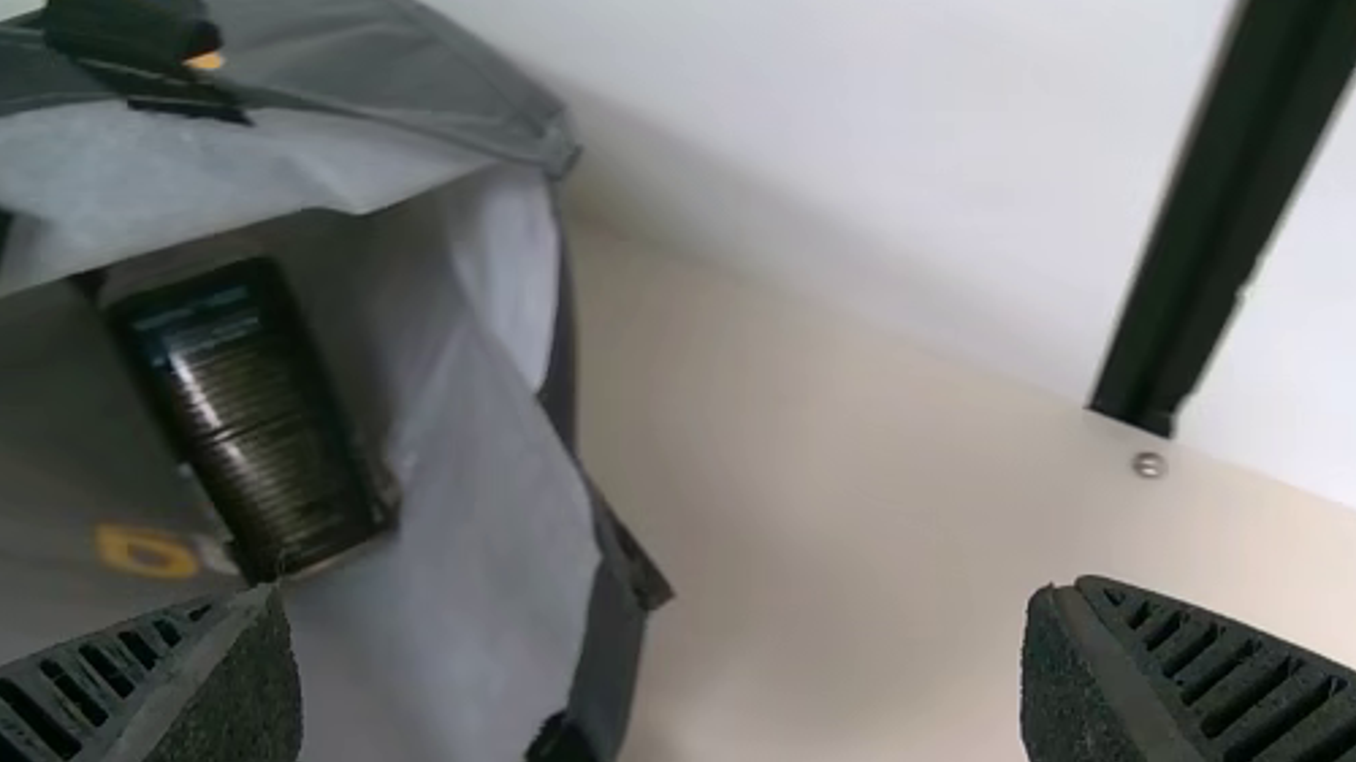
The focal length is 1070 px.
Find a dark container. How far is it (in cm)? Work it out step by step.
Position in the image: (253, 427)
Edge pixels: (187, 280), (320, 568)
Size in pixels = √((320 - 187)² + (568 - 280)²) = 317 px
True size ≈ 11.5 cm
Distance = focal length · true size / size in pixels = 1070 · 11.5 / 317 = 38.8 cm
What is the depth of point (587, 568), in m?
0.333
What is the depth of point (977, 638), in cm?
43.0
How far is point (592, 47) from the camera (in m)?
0.477
